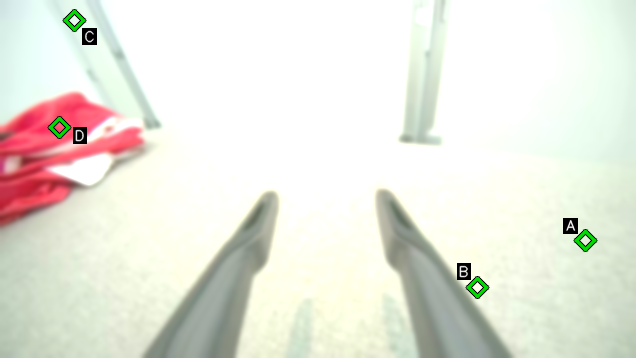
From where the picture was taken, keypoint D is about 0.30 meters away.
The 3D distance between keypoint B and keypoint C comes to 1.17 meters.
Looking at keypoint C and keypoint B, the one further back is keypoint C.
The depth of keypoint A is 0.16 meters.
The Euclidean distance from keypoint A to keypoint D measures 0.55 meters.
